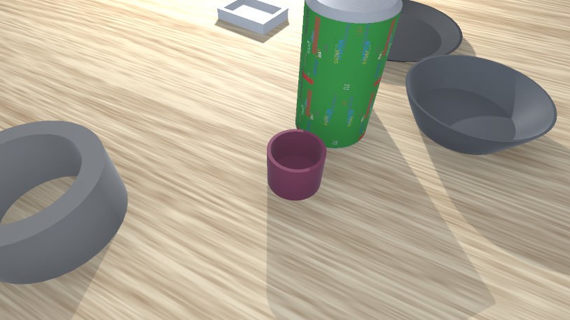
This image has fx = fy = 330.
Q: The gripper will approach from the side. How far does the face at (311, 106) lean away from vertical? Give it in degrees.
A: 0
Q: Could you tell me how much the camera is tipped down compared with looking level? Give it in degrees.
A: 48
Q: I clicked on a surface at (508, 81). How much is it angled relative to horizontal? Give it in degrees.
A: 63
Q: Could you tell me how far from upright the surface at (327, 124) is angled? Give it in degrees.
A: 0
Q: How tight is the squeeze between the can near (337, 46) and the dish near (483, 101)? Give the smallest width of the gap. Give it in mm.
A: 32
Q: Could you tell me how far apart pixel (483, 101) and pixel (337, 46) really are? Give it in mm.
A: 202
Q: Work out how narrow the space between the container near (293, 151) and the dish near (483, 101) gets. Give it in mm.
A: 94
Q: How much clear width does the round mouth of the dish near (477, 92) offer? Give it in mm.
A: 120
